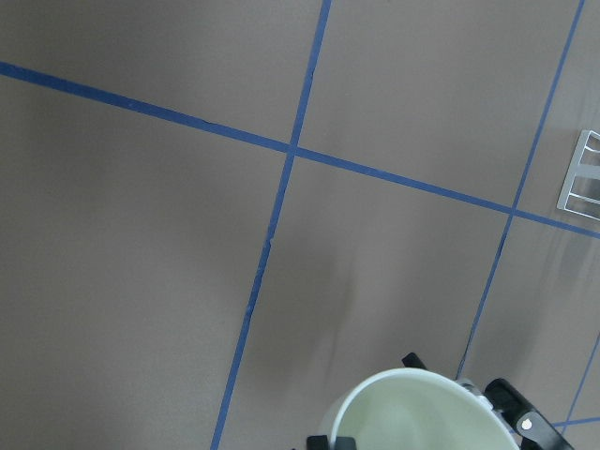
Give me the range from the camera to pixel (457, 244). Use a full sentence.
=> Measured from the camera, pixel (457, 244) is 63.0 cm away.
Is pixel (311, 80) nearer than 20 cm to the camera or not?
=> Nope
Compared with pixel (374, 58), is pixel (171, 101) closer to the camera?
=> Yep
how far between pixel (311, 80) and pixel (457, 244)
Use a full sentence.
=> Going straight from pixel (311, 80) to pixel (457, 244) covers 32.6 cm.
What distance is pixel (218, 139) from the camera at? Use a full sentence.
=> Pixel (218, 139) is at a depth of 43.4 cm.
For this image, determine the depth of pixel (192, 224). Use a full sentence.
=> The depth of pixel (192, 224) is 44.2 cm.
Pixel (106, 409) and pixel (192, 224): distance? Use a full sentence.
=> The actual distance between pixel (106, 409) and pixel (192, 224) is close to 21.0 cm.
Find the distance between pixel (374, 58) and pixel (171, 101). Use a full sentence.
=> Measured in 3D, the distance from pixel (374, 58) to pixel (171, 101) is 23.4 cm.
